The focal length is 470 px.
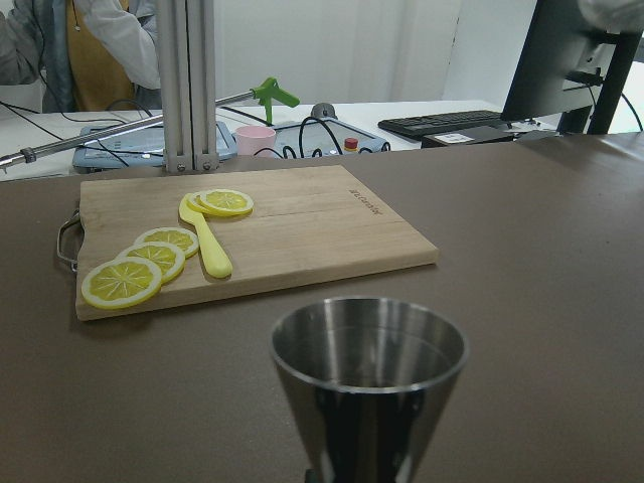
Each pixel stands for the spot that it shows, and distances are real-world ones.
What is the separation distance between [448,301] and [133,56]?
982mm

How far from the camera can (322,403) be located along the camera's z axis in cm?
9.5

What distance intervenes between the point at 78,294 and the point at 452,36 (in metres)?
2.278

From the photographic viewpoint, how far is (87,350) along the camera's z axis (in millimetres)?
332

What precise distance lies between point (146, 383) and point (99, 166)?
0.625m

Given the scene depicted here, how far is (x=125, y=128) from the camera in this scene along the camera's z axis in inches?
36.45

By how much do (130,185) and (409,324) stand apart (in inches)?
18.95

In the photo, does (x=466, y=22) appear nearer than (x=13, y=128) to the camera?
No

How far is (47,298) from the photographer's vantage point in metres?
0.377

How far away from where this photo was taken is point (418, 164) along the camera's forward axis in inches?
29.11

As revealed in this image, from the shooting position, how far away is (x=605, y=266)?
50.4cm

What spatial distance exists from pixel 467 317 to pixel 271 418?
7.76 inches

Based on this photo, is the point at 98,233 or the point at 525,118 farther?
the point at 525,118

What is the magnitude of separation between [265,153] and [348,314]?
0.765 metres

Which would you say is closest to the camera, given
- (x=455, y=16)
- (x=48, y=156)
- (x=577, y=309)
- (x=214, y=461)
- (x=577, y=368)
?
(x=214, y=461)

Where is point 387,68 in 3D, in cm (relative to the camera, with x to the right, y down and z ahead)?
(36.6, -98.3, 262.4)

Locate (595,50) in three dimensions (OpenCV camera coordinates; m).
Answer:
(0.588, -0.417, 1.005)

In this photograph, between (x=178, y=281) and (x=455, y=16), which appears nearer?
(x=178, y=281)

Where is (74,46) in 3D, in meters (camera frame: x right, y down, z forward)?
(-0.621, -0.496, 1.170)

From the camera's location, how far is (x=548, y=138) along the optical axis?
37.21 inches

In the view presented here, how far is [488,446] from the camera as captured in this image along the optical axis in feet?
0.955

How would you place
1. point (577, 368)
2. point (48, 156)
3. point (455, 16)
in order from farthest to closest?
point (455, 16)
point (48, 156)
point (577, 368)

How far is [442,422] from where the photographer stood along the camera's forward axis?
304 mm
